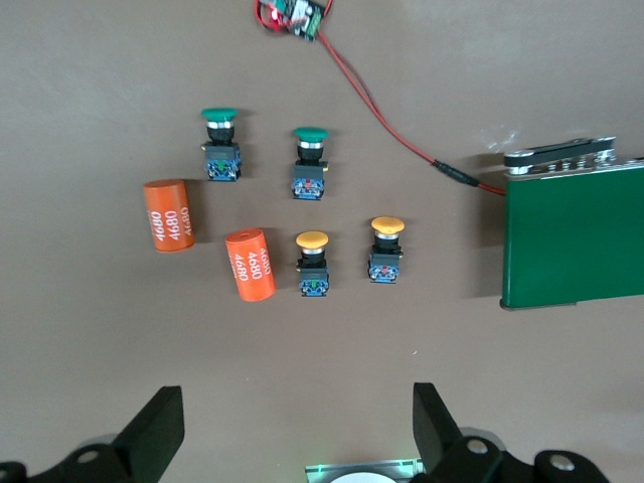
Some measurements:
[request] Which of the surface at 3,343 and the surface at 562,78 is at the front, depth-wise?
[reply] The surface at 562,78 sits closer.
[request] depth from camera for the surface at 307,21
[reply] 396 mm or so.
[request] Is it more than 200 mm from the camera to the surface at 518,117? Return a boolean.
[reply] true
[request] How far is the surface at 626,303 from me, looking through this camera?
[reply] Approximately 519 mm.
